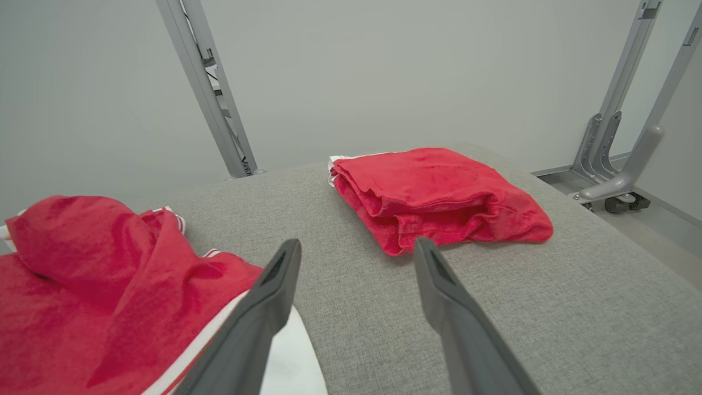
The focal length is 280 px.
Which is farther out, the spot at pixel (345, 257) or the spot at pixel (553, 189)?
[a] the spot at pixel (553, 189)
[b] the spot at pixel (345, 257)
-> a
Does the spot at pixel (305, 112) fall at a range of less than 1 m from the camera?
[a] Yes
[b] No
-> a
I'm trying to figure out if the spot at pixel (62, 259) or the spot at pixel (439, 47) is closer to the camera. Which?
[a] the spot at pixel (62, 259)
[b] the spot at pixel (439, 47)
-> a
How far is it from the spot at pixel (439, 47) over to the spot at pixel (305, 112)?
[a] 0.646 m
[b] 0.165 m
[c] 0.326 m
-> c
How far is the spot at pixel (542, 237) from where the picture was taken?
[a] 0.672 m
[b] 0.475 m
[c] 0.336 m
[d] 0.238 m
-> d
